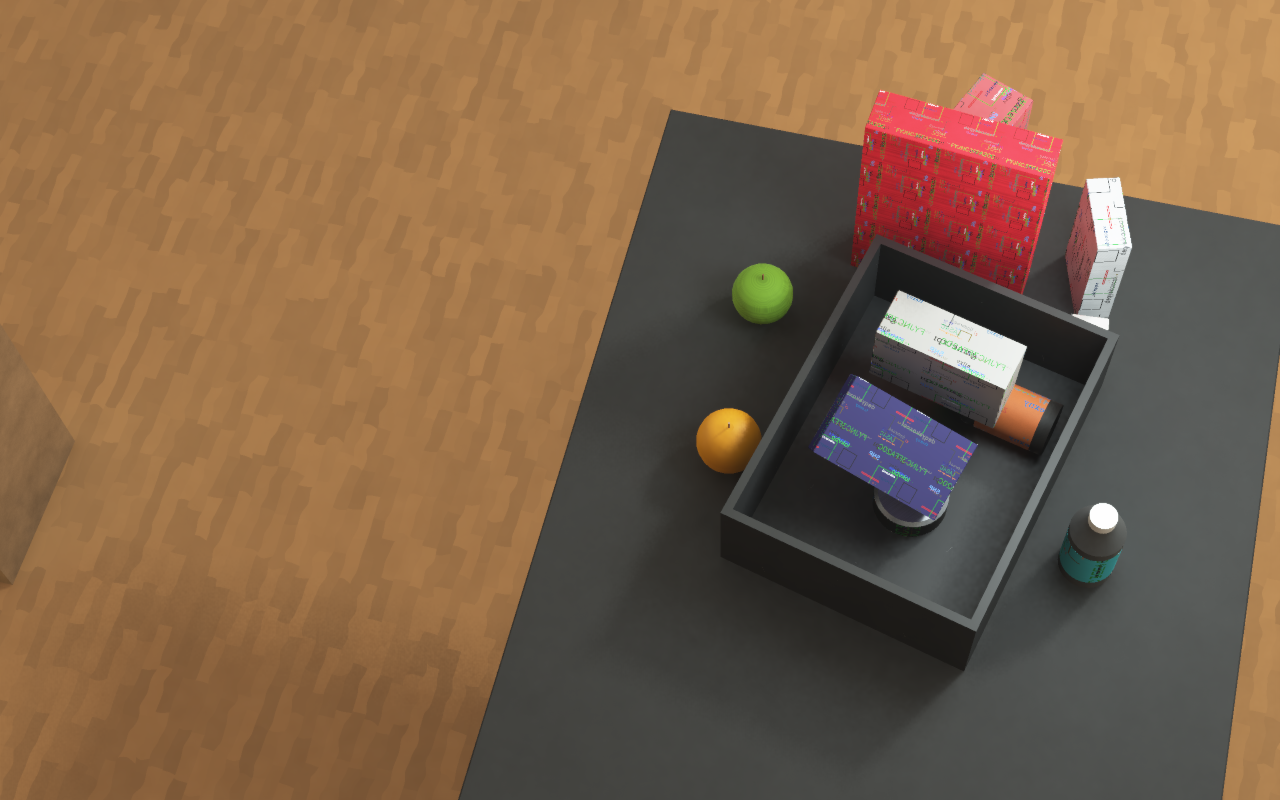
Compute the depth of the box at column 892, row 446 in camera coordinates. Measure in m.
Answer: Measured from the camera, the box at column 892, row 446 is 2.19 m away.
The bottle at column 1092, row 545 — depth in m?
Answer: In camera coordinates, the bottle at column 1092, row 545 has a depth of 2.16 m.
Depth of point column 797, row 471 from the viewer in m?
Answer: From the viewpoint of this photo, point column 797, row 471 is 2.32 m away.
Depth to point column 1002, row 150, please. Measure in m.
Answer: The range from the camera to point column 1002, row 150 is 2.18 m.
